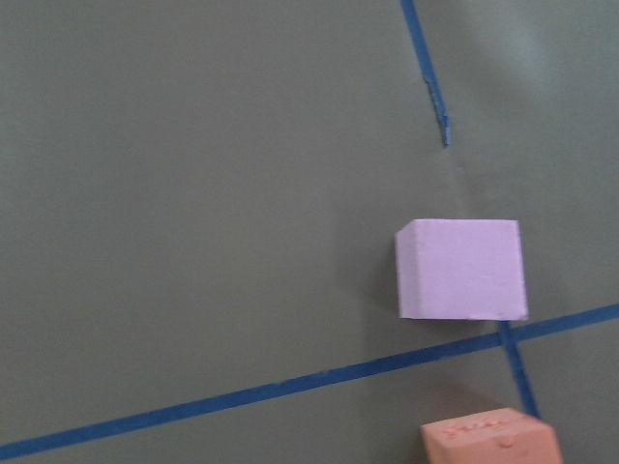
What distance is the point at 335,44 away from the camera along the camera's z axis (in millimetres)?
357

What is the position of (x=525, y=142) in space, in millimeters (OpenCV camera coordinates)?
(166, -70, 344)

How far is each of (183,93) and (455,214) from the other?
0.747 feet

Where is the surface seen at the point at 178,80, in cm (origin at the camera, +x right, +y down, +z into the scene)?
(-10.3, -12.0, 35.1)

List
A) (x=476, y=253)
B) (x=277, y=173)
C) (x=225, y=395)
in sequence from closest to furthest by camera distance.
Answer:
(x=476, y=253) < (x=225, y=395) < (x=277, y=173)

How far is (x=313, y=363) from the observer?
316 mm

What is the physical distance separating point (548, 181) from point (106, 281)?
336 millimetres

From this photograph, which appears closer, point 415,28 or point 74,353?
point 74,353

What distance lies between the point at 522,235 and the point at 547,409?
0.123 m

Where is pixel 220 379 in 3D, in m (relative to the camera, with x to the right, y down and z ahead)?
(-0.063, 0.102, 0.314)

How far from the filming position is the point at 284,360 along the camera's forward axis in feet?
1.037

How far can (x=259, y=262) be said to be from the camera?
32.8 centimetres

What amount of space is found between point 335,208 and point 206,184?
0.098 metres

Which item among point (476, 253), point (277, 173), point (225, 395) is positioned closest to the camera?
point (476, 253)

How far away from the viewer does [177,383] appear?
313mm

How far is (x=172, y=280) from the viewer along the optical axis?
1.068 feet

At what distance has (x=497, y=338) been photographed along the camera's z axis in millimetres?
318

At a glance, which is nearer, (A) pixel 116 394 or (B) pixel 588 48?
(A) pixel 116 394

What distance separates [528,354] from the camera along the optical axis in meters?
0.317

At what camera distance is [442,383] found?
0.313m

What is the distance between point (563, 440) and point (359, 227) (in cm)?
20.3

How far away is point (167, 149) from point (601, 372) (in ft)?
1.160
